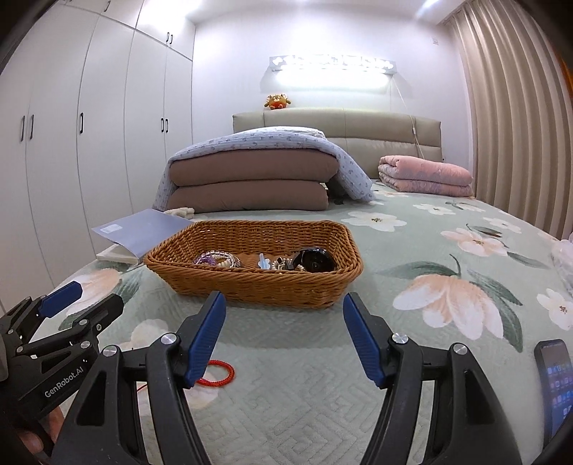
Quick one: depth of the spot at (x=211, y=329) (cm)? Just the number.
9.2
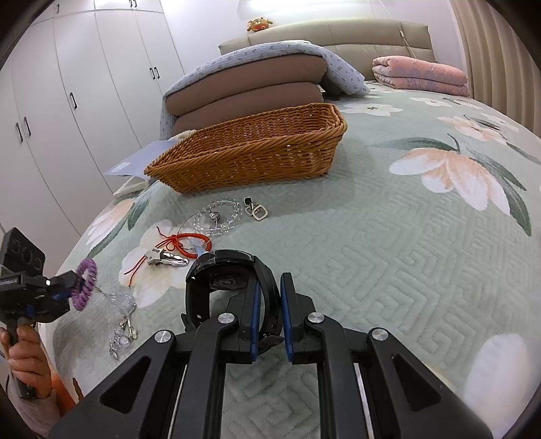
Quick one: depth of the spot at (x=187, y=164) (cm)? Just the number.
22.6
